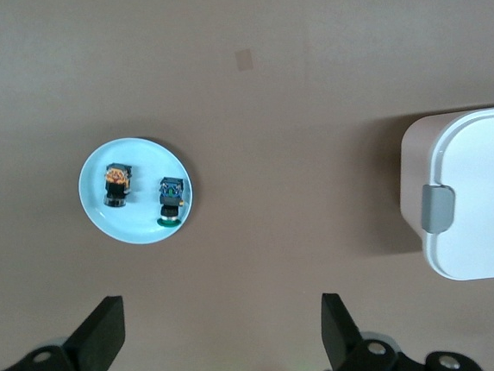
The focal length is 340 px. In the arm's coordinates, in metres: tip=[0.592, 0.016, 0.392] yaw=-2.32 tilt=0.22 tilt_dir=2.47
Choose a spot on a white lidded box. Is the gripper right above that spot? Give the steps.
White lidded box: pixel (475, 193)
Where the gripper would land: (234, 138)
Gap right in the image ≈ 0.304 m
Gap up in the image ≈ -0.048 m
Image right, in the arm's axes = (cos(yaw), sin(yaw)) = (cos(-2.32), sin(-2.32)) = (-0.681, -0.732)
Image up, in the arm's axes = (-sin(yaw), cos(yaw)) = (0.732, -0.681)
Move = gap right × image right + gap up × image up = 0.304 × (-0.681, -0.732) + (-0.048) × (0.732, -0.681) = (-0.242, -0.190) m
New position = tip + move = (0.592, 0.016) + (-0.242, -0.190) = (0.350, -0.174) m
Distance to move = √((-0.242)² + (-0.190)²) = 0.308 m
Lined up (within 0.02 m)? 0.308 ≥ 0.02, so no
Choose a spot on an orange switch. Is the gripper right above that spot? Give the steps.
Orange switch: pixel (116, 185)
Where the gripper would land: (234, 138)
Gap right in the image ≈ -0.188 m
Gap up in the image ≈ -0.063 m
Image right, in the arm's axes = (cos(yaw), sin(yaw)) = (cos(-2.32), sin(-2.32)) = (-0.681, -0.732)
Image up, in the arm's axes = (-sin(yaw), cos(yaw)) = (0.732, -0.681)
Move = gap right × image right + gap up × image up = -0.188 × (-0.681, -0.732) + (-0.063) × (0.732, -0.681) = (0.082, 0.181) m
New position = tip + move = (0.592, 0.016) + (0.082, 0.181) = (0.674, 0.197) m
Distance to move = √(0.082² + 0.181²) = 0.199 m
Lined up (within 0.02 m)? 0.199 ≥ 0.02, so no
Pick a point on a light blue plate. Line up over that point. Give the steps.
Light blue plate: pixel (140, 224)
Where the gripper would land: (234, 138)
Gap right in the image ≈ -0.168 m
Gap up in the image ≈ -0.144 m
Image right, in the arm's axes = (cos(yaw), sin(yaw)) = (cos(-2.32), sin(-2.32)) = (-0.681, -0.732)
Image up, in the arm's axes = (-sin(yaw), cos(yaw)) = (0.732, -0.681)
Move = gap right × image right + gap up × image up = -0.168 × (-0.681, -0.732) + (-0.144) × (0.732, -0.681) = (0.009, 0.221) m
New position = tip + move = (0.592, 0.016) + (0.009, 0.221) = (0.601, 0.237) m
Distance to move = √(0.009² + 0.221²) = 0.221 m
Lined up to begin with (within 0.02 m)? 0.221 ≥ 0.02, so no
